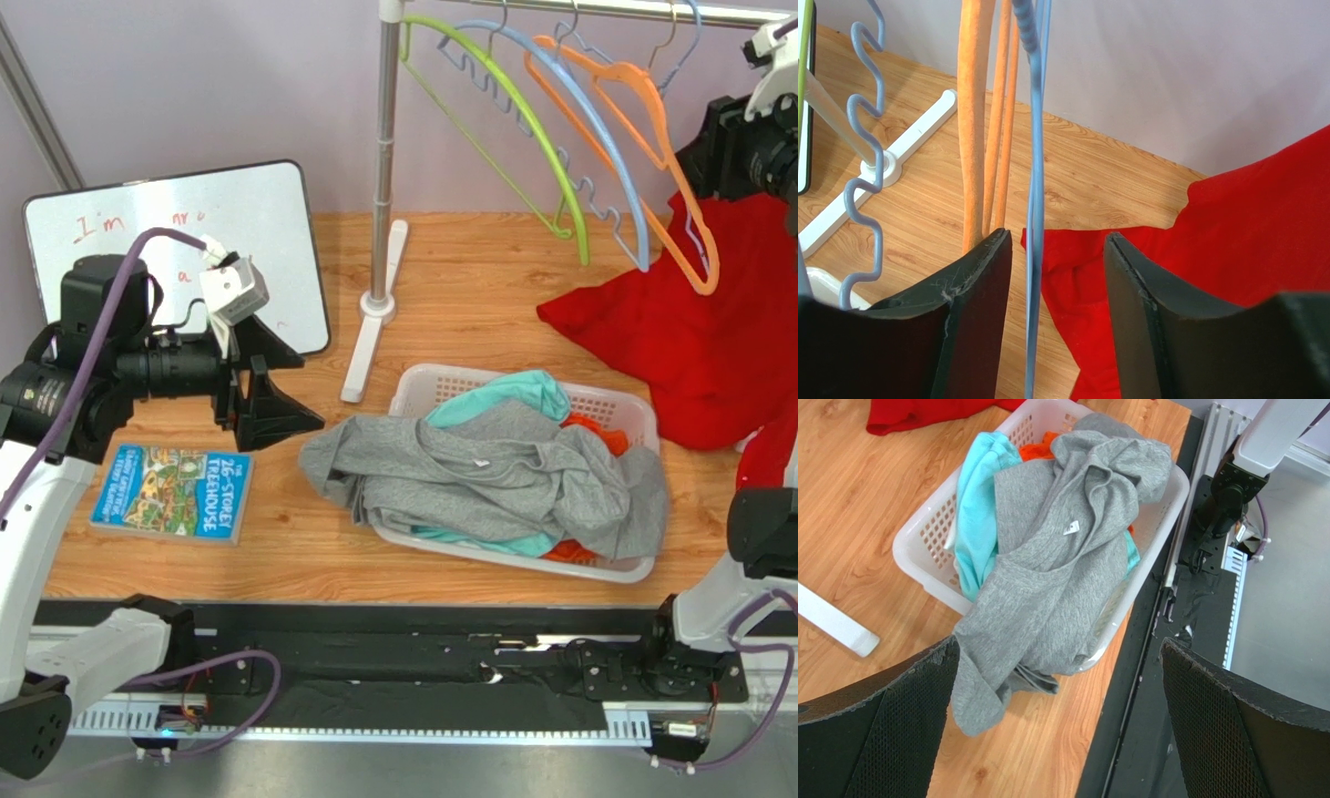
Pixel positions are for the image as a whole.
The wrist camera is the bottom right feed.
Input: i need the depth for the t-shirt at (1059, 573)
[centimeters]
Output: approx. 35.5 centimeters
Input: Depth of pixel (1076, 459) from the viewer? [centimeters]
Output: approx. 43.3 centimeters
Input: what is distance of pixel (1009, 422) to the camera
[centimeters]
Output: approx. 48.7 centimeters
